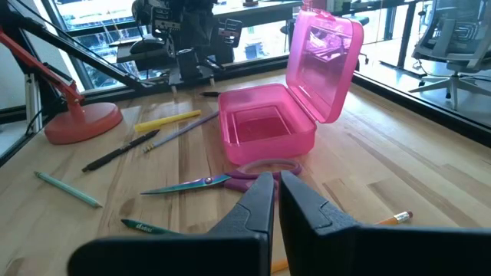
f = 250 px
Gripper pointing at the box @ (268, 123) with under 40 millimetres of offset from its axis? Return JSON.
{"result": false}
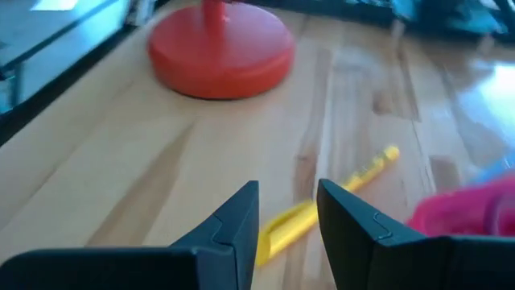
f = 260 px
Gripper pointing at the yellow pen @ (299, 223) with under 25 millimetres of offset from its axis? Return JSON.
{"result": false}
